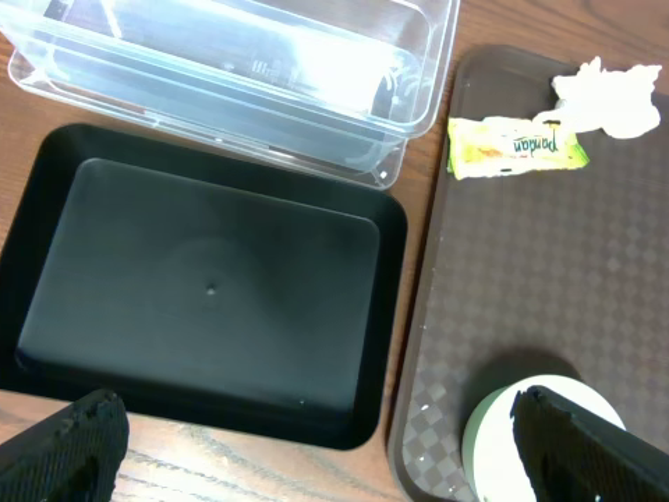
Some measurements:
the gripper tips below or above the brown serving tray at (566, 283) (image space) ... below
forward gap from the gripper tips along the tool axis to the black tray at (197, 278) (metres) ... 0.23
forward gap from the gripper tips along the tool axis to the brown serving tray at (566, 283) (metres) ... 0.27
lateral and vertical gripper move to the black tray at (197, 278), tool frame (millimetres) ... 92 left, 98 down
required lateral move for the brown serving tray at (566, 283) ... right
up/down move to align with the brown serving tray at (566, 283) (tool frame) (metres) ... 0.12 down
